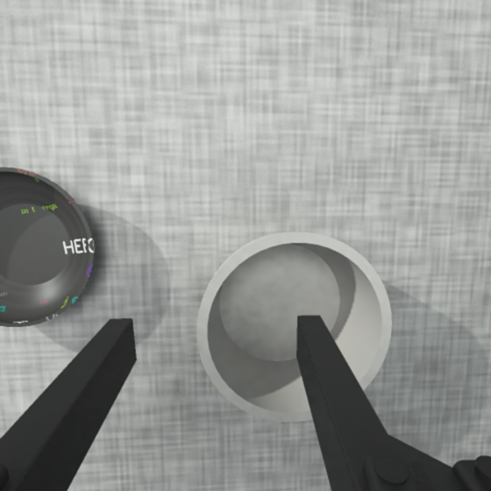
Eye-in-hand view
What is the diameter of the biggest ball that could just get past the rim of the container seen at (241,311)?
83mm.
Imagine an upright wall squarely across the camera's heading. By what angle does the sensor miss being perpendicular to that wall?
9°.
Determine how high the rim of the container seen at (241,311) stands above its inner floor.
44mm.
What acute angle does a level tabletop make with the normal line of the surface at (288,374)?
9°.
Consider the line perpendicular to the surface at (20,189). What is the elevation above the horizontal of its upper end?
55°.
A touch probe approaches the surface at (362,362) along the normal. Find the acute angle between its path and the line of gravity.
85°.
